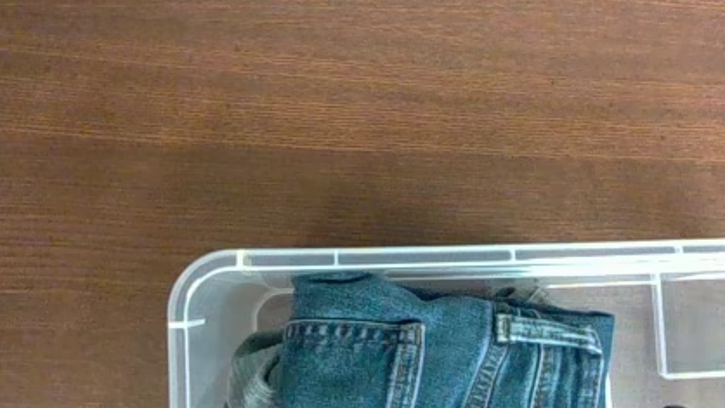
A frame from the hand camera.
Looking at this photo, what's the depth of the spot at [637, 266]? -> 27.3 centimetres
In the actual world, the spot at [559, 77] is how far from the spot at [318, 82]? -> 17.7 centimetres
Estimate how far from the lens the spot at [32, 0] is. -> 41.4 centimetres
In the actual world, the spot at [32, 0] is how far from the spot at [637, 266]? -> 43.2 centimetres
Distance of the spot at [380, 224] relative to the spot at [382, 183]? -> 3.0 centimetres
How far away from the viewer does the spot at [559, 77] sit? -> 41.7 centimetres
